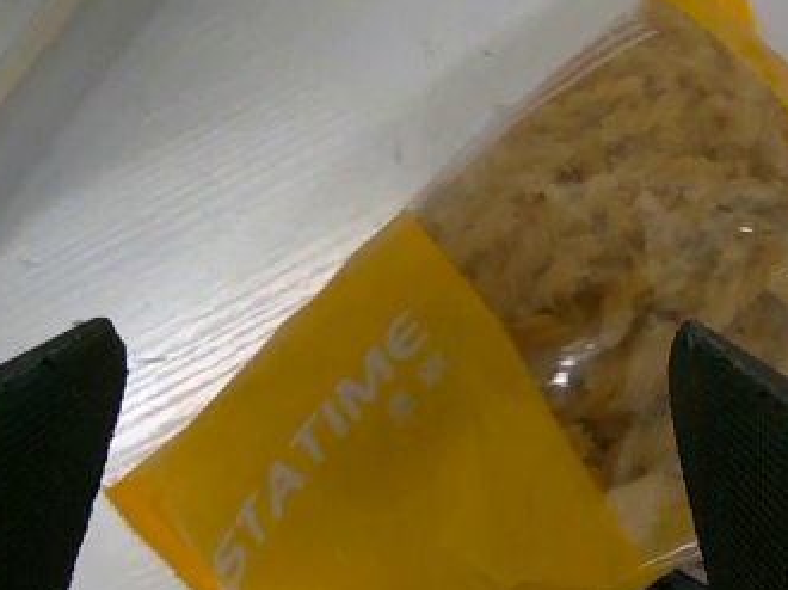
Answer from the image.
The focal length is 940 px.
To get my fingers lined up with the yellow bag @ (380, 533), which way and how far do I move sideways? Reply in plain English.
0.2 inches left or so.
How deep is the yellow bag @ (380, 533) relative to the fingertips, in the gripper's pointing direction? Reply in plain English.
About 0.3 inches.
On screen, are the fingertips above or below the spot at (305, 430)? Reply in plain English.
The fingertips appear above the spot at (305, 430) in the photo.
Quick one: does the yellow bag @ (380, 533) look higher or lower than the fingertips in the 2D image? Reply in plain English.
In the 2D image, the yellow bag @ (380, 533) appears lower than the fingertips.
